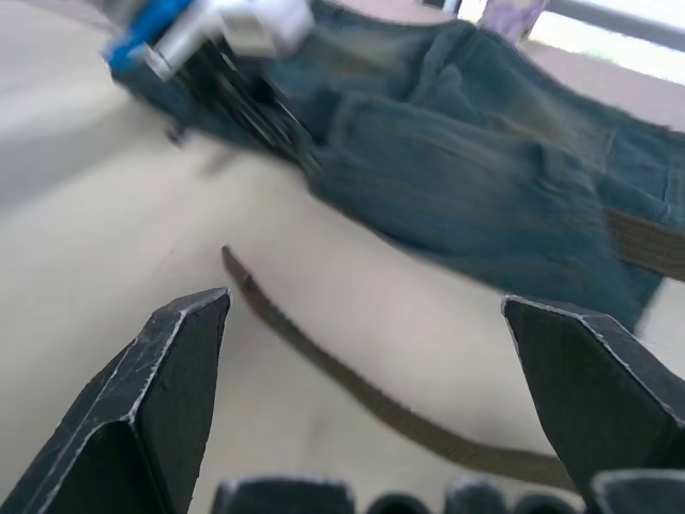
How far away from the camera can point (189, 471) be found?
7.2 cm

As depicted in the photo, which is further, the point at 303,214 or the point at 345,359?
the point at 303,214

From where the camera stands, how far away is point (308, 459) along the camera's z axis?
0.173 meters

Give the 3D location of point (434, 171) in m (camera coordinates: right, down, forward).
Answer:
(0.059, -0.053, 0.271)

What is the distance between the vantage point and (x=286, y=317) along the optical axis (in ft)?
0.722

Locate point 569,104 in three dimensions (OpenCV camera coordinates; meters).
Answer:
(0.226, -0.149, 0.412)

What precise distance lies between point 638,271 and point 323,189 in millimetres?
209

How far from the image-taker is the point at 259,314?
0.220m

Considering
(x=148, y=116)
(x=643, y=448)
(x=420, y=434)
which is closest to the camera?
(x=643, y=448)

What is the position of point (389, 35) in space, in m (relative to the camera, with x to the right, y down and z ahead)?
(0.052, -0.242, 0.461)

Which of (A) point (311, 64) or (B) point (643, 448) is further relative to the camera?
(A) point (311, 64)

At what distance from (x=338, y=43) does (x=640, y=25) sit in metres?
0.585

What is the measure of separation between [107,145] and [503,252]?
0.928 feet

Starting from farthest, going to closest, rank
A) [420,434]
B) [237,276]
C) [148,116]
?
1. [148,116]
2. [237,276]
3. [420,434]

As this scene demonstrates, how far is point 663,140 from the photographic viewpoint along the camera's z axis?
388 millimetres

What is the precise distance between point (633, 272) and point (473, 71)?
24.3 centimetres

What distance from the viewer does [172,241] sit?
0.249 metres

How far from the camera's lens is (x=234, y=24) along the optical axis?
23.6 centimetres

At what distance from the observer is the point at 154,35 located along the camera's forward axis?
23.4 cm

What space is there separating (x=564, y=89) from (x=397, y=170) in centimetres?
28.4

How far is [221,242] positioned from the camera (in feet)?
0.828

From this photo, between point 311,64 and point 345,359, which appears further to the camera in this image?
point 311,64

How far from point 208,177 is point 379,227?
123mm
